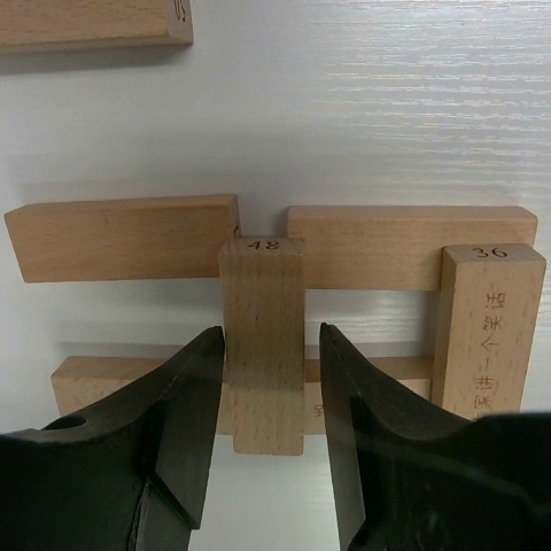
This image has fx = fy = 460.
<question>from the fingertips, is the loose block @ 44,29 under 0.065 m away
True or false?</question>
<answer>False</answer>
